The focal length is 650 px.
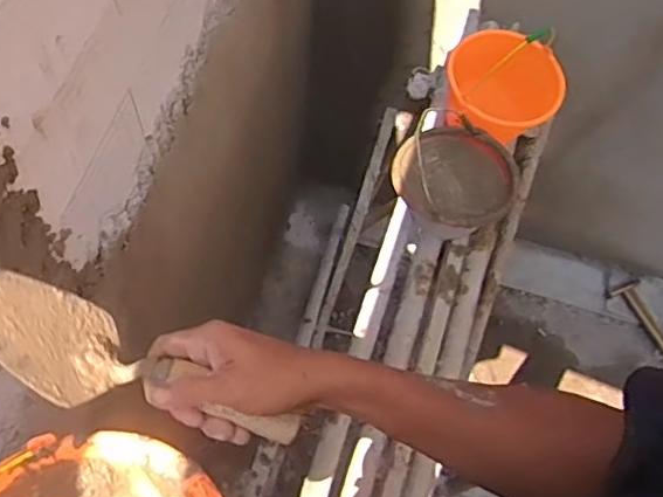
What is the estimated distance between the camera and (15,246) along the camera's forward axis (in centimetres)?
82.8

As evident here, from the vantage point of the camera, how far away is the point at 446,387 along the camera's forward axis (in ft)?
1.626

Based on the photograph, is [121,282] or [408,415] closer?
[408,415]

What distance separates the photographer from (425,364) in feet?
4.992

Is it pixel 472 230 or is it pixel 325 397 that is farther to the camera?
pixel 472 230

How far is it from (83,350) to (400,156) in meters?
1.124

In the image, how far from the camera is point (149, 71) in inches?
45.00

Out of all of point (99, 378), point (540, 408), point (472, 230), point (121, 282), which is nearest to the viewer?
point (540, 408)

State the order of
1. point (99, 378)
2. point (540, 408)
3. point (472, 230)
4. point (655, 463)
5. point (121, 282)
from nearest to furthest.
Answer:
1. point (655, 463)
2. point (540, 408)
3. point (99, 378)
4. point (121, 282)
5. point (472, 230)

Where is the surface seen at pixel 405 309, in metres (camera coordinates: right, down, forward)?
(0.172, 0.142, 1.587)

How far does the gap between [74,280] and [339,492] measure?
71.9 centimetres

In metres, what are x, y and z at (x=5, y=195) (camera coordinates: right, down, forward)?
(-0.408, -0.065, 0.787)

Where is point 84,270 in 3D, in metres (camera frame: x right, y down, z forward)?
(-0.432, 0.039, 1.121)

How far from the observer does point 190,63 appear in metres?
1.327

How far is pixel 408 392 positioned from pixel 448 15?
2.068m

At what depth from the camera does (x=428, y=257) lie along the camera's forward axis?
5.294 ft

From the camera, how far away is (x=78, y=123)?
933 millimetres

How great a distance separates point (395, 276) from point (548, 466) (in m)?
1.135

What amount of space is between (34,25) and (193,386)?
1.685ft

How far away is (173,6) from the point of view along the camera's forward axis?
1.159 m

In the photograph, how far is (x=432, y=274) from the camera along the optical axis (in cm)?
159.9

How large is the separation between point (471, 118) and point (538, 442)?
123.0 centimetres
